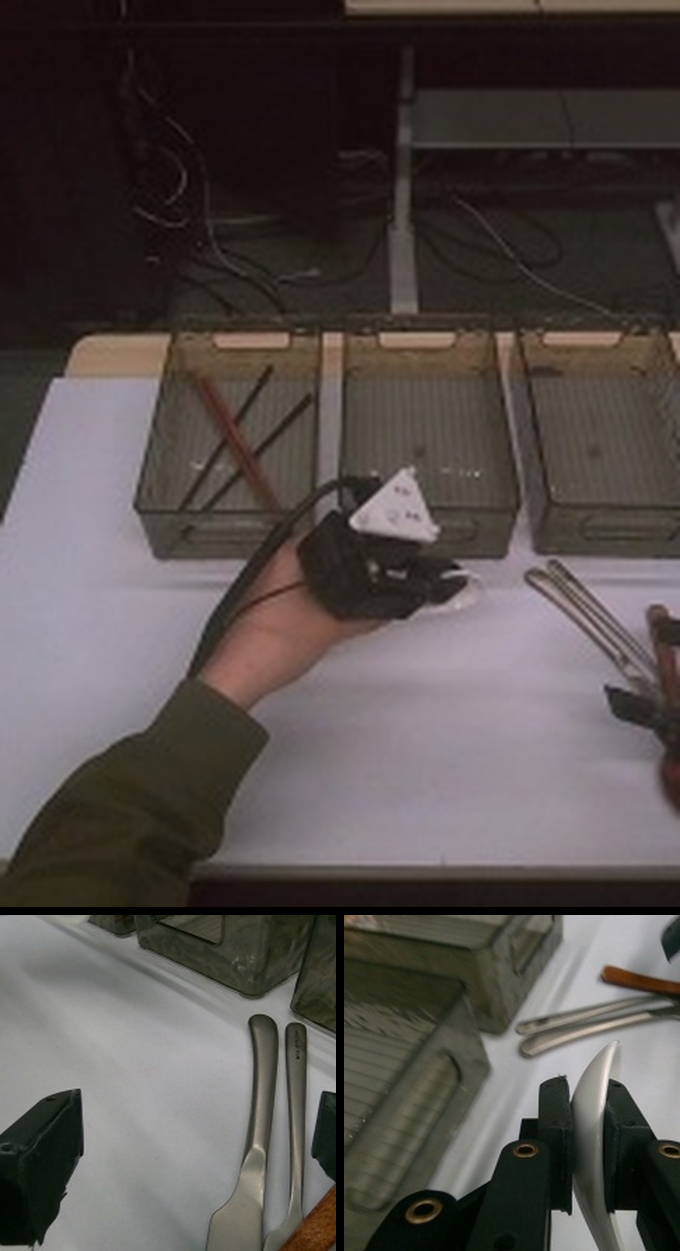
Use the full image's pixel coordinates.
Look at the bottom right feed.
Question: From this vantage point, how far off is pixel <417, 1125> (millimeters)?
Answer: 162 mm

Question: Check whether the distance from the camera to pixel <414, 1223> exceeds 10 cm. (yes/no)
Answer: no

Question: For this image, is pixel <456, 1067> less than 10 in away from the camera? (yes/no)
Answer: yes

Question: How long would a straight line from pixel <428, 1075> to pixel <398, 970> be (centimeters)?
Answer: 7.2 cm

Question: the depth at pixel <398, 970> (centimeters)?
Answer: 18.6 cm

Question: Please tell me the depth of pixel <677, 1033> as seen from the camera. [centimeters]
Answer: 22.3 cm

